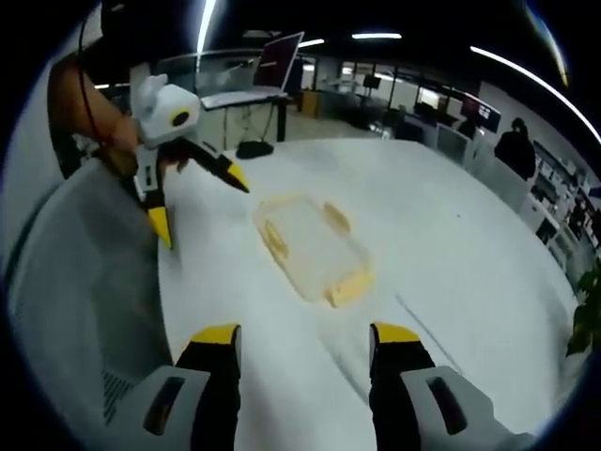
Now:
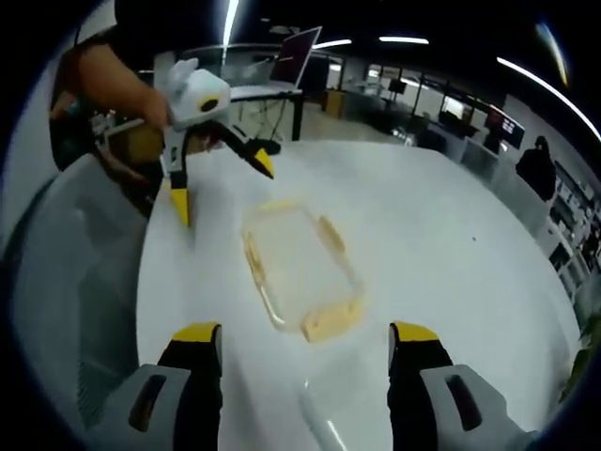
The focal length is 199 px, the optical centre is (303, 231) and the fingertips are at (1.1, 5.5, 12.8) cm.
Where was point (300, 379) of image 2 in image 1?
[332, 340]
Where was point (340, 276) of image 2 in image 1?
[349, 252]
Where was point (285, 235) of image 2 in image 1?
[296, 221]
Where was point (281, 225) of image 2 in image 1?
[290, 213]
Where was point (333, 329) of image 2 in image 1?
[353, 294]
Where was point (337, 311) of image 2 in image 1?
[354, 279]
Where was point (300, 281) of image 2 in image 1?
[316, 258]
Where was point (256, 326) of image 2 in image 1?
[284, 301]
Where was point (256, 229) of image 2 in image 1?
[269, 219]
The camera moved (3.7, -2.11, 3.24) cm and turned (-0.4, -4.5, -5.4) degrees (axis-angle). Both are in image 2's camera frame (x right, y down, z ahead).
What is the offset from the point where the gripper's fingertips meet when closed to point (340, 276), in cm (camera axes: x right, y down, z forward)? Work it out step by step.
Same point in image 1: (349, 252)
Lens distortion: small
Without the rotation = (349, 252) rotated by (0.4, 4.5, 5.4) degrees = (364, 256)
Disparity in x = 364 - 340 = 24 px
Pixels from centre = 364 - 303 = 61 px
Depth = (focal length * move right - pixels from centre * move ahead) / disparity = (199 * 3.7 - 61 * 3.24) / 24 = (736.3 - 197.64) / 24 = 538.66 / 24 = 22.4 cm
Right of the camera ~ 4.3 cm
Down from the camera ~ 5.3 cm
From the fingertips = (right, down, depth) - fingertips = (4.3, 5.3, 22.4) - (1.1, 5.5, 12.8) = (3.2, -0.2, 9.6) cm
Between the fingers? no
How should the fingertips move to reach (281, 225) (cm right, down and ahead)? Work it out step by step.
Same point in image 1: (290, 213)
Lens distortion: small
Without the rotation = (290, 213) rotated by (0.4, 4.5, 5.4) degrees = (307, 211)
Disparity in x = 307 - 281 = 26 px
Pixels from centre = 307 - 303 = 4 px
Depth = (focal length * move right - pixels from centre * move ahead) / disparity = (199 * 3.7 - 4 * 3.24) / 26 = (736.3 - 12.96) / 26 = 723.34 / 26 = 27.8 cm
Right of the camera = (x - centre x) * depth / focal length = (281 - 303) * 27.8 / 199 = -3.1 cm
Down from the camera = (y - centre y) * depth / focal length = (225 - 231) * 27.8 / 199 = -0.8 cm
From the fingertips = (right, down, depth) - fingertips = (-3.1, -0.8, 27.8) - (1.1, 5.5, 12.8) = (-4.2, -6.3, 15.0) cm
Between the fingers? no
